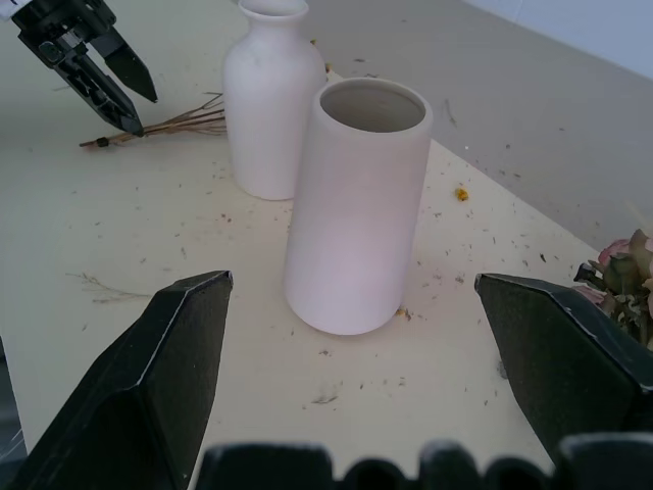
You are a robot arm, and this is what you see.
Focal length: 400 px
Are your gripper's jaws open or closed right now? They are open.
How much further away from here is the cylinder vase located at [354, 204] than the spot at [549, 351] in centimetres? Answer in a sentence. It's 12 cm farther away.
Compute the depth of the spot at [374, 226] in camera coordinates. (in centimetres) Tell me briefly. 20 cm or so.
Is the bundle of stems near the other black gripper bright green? No, the bundle of stems is brown.
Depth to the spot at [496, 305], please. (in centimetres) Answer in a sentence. The camera is 10 cm from the spot at [496, 305].
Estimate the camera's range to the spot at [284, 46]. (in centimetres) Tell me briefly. 27 cm or so.
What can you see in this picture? Two white vases stand on a pale table scattered with dried plant debris, with a bundle of brown stems near another black gripper on the left, pinkish flowers at the right edge, and your own black gripper jaws in front.
